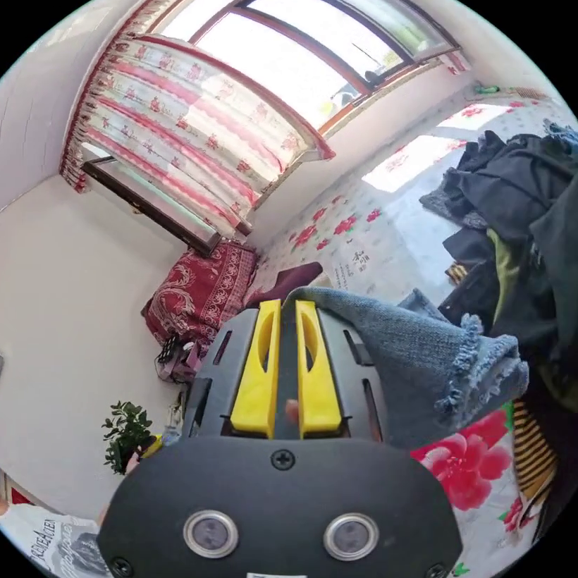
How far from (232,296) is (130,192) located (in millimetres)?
1253

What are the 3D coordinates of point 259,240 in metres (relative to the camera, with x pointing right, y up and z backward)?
(-0.287, 0.481, -1.897)

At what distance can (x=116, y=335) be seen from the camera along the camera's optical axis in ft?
3.800

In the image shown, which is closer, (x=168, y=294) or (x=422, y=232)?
(x=422, y=232)

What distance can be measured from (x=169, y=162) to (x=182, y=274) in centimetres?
106.1

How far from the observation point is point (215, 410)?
5.7cm

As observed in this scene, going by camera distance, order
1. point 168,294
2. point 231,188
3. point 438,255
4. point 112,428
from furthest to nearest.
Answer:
1. point 231,188
2. point 168,294
3. point 112,428
4. point 438,255

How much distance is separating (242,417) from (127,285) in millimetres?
1984

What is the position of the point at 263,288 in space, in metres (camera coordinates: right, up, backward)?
(-0.177, 0.004, -1.362)

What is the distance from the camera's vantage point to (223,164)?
58.28 inches

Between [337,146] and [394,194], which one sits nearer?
[394,194]

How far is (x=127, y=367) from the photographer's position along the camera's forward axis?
3.630 feet

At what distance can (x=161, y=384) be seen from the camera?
4.052ft

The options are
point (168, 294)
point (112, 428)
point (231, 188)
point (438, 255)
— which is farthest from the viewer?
point (231, 188)

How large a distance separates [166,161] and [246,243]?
110.1 centimetres

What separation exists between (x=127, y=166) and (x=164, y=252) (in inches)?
40.15

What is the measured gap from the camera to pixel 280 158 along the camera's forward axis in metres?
1.460

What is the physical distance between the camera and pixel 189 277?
137.5 cm

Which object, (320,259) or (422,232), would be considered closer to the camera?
(422,232)

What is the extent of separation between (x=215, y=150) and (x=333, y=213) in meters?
1.131

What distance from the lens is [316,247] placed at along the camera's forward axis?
1.146 m

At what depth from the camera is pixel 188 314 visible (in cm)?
117.5

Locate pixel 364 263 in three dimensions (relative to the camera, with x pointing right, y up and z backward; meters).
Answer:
(0.287, 0.098, -0.725)
